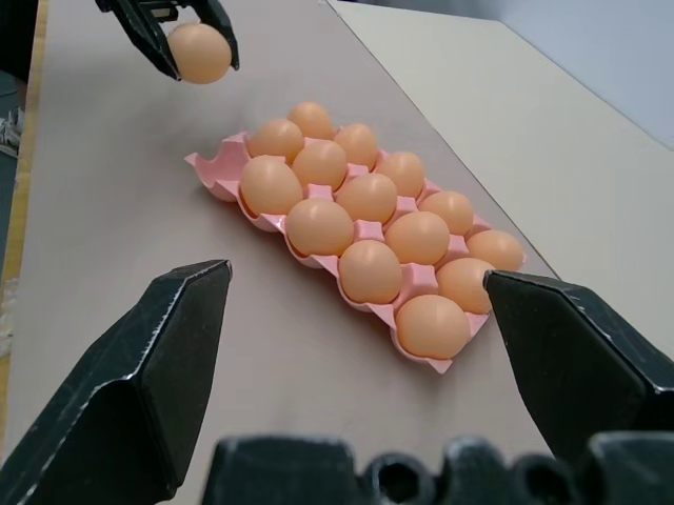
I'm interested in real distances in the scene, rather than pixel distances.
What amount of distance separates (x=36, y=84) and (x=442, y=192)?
36.7cm

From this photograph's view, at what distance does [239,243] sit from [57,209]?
0.122 meters

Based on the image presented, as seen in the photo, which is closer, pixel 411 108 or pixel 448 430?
pixel 448 430

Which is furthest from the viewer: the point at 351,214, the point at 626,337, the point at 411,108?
the point at 411,108

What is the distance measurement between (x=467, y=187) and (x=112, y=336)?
385 mm

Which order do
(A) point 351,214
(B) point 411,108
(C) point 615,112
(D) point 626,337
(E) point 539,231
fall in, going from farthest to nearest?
(C) point 615,112 → (B) point 411,108 → (E) point 539,231 → (A) point 351,214 → (D) point 626,337

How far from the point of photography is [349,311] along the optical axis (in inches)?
10.77

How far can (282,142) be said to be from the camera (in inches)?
12.48

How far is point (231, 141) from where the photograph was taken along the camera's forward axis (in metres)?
0.319

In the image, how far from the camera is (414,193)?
324 millimetres

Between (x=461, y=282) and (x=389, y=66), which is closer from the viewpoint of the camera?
(x=461, y=282)

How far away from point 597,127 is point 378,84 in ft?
1.086

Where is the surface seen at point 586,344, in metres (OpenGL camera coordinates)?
(0.041, -0.015, -0.066)

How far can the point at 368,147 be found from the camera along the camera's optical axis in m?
0.338

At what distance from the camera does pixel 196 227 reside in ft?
0.954

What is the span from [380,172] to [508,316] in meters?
0.243

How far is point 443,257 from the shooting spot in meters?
0.286

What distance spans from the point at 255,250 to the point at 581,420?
244mm

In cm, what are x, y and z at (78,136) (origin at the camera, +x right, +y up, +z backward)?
(-20.2, 9.2, -32.9)

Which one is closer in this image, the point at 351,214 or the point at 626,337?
the point at 626,337

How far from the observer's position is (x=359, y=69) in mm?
531

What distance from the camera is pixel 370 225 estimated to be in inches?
11.07

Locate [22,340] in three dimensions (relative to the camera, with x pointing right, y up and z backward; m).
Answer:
(-0.159, -0.046, -0.212)
